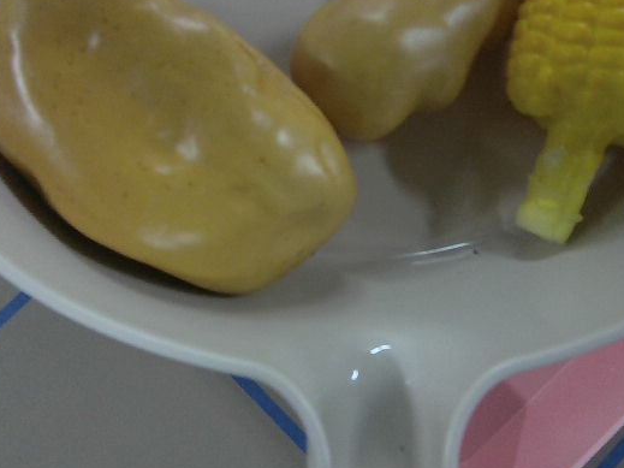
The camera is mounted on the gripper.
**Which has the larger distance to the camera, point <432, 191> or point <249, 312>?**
point <432, 191>

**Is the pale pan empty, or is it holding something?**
Holding something

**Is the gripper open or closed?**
No part of the gripper is visible, so it can't be told from this photo.

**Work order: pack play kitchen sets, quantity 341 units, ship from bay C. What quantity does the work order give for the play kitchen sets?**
341 units

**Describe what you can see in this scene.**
A pale pan with a handle holds two shiny, lumpy yellow-brown pieces that look like toy food, along with a yellow corn cob. Below it is a grey surface with blue lines, and part of something pink shows at the lower right.

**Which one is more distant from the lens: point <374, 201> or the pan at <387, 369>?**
point <374, 201>

